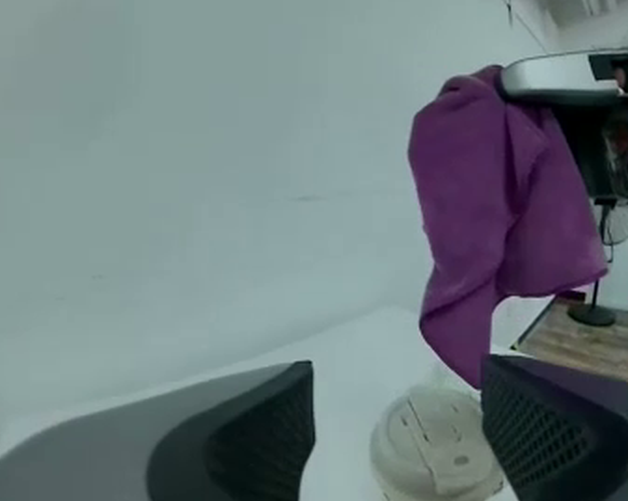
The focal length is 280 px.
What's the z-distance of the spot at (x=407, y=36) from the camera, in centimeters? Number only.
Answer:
69.1
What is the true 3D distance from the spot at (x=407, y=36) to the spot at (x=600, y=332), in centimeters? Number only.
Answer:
251.6
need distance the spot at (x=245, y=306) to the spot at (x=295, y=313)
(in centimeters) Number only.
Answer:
12.1
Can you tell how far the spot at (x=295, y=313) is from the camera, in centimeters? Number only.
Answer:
66.8
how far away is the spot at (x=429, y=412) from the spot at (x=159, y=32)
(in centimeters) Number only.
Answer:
67.5
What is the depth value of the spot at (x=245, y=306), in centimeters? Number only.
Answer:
60.9
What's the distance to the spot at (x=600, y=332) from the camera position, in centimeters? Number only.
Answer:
146.8
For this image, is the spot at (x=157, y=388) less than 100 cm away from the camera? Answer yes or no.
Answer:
yes
